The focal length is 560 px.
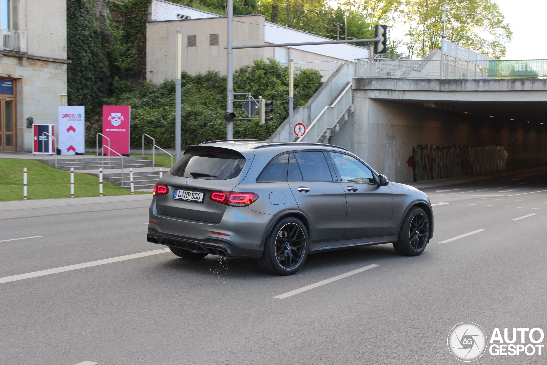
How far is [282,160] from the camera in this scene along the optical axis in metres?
7.43

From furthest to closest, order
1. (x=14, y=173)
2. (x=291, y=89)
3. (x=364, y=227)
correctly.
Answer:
(x=291, y=89)
(x=14, y=173)
(x=364, y=227)

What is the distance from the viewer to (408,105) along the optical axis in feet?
120

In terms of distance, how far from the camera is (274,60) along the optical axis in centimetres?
3559

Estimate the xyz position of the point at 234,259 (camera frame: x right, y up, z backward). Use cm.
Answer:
(-59, -114, -832)

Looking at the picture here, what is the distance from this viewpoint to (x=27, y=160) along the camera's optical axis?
74.2 feet

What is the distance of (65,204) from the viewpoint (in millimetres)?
16203

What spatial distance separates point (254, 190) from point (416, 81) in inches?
1069

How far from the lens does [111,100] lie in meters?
37.1

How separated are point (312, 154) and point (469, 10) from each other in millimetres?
66890

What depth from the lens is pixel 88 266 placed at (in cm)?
748

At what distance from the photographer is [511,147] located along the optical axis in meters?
59.0

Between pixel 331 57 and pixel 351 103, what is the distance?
8.02 metres

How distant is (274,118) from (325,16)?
40.7m

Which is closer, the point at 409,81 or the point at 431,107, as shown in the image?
the point at 409,81

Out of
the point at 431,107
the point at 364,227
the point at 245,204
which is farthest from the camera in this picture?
the point at 431,107

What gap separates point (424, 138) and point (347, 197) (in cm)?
3247

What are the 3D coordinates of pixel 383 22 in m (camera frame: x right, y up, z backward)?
(13.86, 20.17, -70.62)

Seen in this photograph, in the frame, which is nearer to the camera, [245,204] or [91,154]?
[245,204]

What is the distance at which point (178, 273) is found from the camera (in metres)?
7.22

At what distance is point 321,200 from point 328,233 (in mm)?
472

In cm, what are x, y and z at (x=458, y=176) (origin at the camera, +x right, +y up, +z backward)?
(1497, 50, -4522)

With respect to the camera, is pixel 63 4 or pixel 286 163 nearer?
pixel 286 163
